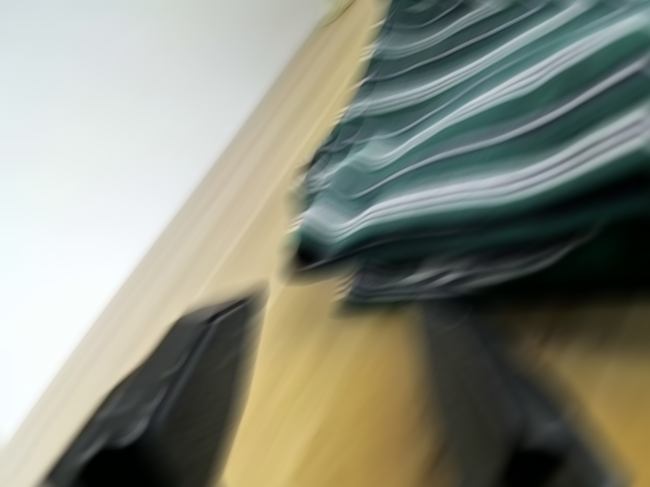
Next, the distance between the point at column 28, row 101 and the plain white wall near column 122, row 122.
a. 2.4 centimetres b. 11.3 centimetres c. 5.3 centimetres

b

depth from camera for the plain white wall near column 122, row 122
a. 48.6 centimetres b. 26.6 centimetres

a

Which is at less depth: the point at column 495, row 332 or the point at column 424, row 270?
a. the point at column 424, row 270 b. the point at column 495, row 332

b

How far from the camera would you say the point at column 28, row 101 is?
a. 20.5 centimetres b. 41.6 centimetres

b

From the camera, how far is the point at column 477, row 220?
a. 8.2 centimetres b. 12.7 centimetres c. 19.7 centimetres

a

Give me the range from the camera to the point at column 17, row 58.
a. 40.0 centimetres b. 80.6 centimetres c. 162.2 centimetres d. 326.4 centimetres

a

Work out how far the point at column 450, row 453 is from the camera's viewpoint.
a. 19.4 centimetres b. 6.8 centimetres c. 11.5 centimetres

b

